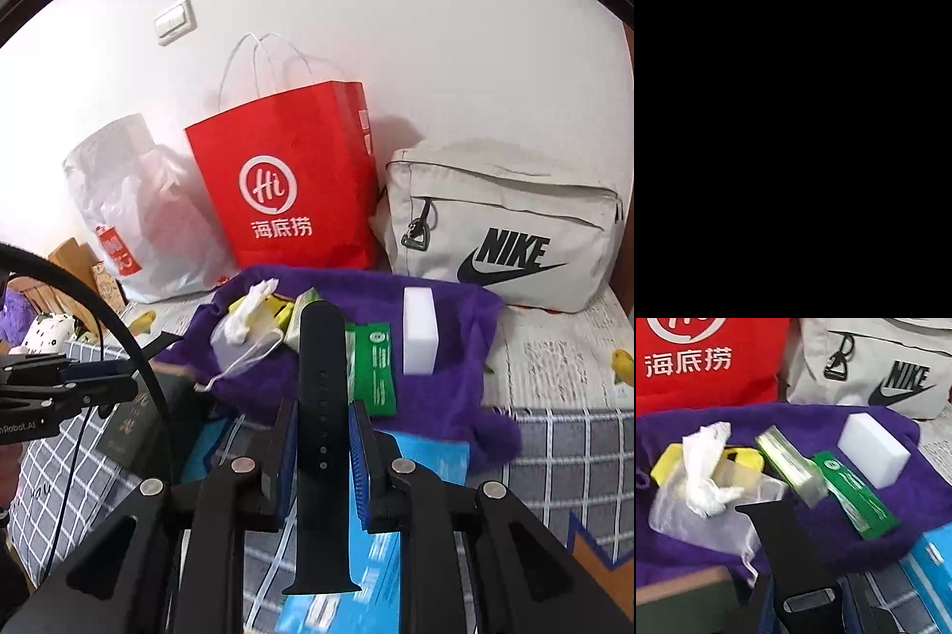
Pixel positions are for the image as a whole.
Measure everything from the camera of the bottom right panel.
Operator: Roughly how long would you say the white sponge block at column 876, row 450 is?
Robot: Somewhere around 89 mm.
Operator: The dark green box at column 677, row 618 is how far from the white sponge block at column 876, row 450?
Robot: I get 265 mm.
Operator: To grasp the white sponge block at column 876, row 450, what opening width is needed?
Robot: Looks like 56 mm.
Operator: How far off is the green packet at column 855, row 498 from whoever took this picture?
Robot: It's 326 mm away.
